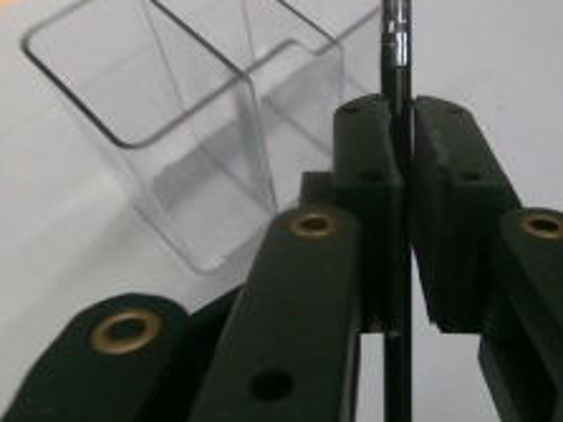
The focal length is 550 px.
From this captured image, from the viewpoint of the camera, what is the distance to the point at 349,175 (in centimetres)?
8.8

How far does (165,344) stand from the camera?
0.064 meters

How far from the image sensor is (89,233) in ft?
0.866

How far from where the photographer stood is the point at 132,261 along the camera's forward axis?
256 mm

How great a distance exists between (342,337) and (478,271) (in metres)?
0.036

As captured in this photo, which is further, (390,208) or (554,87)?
(554,87)

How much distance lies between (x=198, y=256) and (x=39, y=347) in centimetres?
7.4

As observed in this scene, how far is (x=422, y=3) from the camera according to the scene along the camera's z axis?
0.316 metres

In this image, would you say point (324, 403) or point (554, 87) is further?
point (554, 87)

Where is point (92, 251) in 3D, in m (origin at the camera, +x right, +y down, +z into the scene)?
(-0.083, 0.018, 0.260)

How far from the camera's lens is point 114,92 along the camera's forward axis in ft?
0.735

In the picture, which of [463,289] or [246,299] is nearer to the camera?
[246,299]

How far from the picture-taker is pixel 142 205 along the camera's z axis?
0.745 ft

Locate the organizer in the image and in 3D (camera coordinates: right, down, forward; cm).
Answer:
(198, 107), at (-2.3, -3.0, 16.3)

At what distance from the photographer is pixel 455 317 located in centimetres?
8.9

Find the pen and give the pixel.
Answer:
[397,31]

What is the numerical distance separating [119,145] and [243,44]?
0.112 meters

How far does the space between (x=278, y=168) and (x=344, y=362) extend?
0.170 m

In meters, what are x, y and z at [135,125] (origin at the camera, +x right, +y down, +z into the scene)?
(-0.061, -0.037, 0.243)
